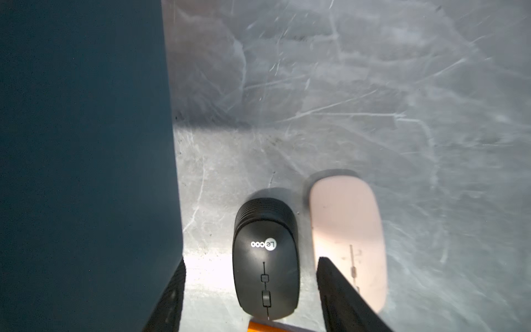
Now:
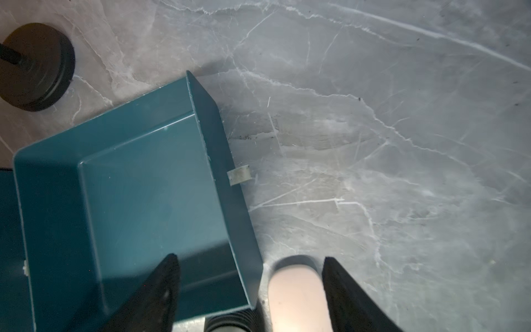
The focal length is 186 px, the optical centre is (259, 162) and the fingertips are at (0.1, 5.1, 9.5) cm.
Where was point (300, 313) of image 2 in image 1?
[346, 219]
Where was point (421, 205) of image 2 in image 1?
[492, 131]
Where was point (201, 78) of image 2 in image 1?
out of view
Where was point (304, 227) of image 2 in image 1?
[355, 141]
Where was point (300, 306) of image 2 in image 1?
[346, 212]
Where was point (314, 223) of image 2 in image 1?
[366, 138]
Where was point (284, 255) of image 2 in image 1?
[329, 168]
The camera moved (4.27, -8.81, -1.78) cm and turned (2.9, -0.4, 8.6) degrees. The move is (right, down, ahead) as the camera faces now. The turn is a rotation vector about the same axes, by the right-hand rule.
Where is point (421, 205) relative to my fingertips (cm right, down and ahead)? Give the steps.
Match in image 1: (492, 131)
Lens distortion: small
With the camera's turn undone = (492, 131) rotated by (-2.9, 0.4, -8.6) degrees = (486, 106)
Disparity in y = 106 - 205 = -99 px
Pixels from centre = 106 - 162 = -56 px
Depth = (focal length * move down - pixels from centre * move ahead) / disparity = (186 * (-8.81) - (-56) * (-1.78)) / (-99) = (-1638.66 - 99.68) / (-99) = -1738.34 / (-99) = 17.6 cm
Right of the camera ~ 15.3 cm
Down from the camera ~ 3.8 cm
Offset = (right, down, depth) - fingertips = (15.3, 3.8, 17.6) - (0.1, 5.1, 9.5) = (15.2, -1.3, 8.1) cm
Would closing now pinch that exact spot? no
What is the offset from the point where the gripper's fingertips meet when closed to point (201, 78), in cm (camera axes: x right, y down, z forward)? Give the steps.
Match in image 1: out of view, so can't triangulate
Estimated depth ~ 23.2 cm
Right of the camera ~ -7.3 cm
Down from the camera ~ -9.7 cm
Offset = (right, down, depth) - fingertips = (-7.3, -9.7, 23.2) - (0.1, 5.1, 9.5) = (-7.4, -14.8, 13.7) cm
Would closing now pinch that exact spot? no
